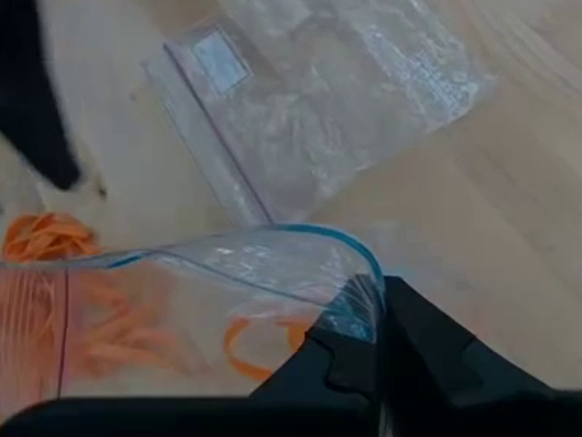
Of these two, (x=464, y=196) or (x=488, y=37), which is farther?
(x=488, y=37)

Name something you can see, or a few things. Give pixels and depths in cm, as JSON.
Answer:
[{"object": "empty bag", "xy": [314, 69], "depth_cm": 30.3}]

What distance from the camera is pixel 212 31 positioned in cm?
33.5

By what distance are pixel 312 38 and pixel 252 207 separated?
0.382 feet

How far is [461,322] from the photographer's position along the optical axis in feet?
0.779

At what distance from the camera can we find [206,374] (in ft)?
0.864

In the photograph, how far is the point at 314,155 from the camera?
28.6 cm

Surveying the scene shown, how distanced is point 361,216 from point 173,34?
0.625 ft

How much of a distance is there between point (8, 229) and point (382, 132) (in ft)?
0.814

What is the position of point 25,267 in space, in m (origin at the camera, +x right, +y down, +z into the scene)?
(-0.161, 0.030, 0.307)

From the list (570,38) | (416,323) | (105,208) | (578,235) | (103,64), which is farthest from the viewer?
(103,64)

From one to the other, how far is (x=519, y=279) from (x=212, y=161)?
18.6cm

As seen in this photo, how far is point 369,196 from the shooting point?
0.884 feet

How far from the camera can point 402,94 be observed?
0.925 ft

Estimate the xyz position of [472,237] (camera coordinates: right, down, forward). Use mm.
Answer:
(94, 10, 248)

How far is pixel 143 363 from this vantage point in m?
0.274

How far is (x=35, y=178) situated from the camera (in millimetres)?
339

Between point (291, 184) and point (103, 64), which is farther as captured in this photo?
point (103, 64)
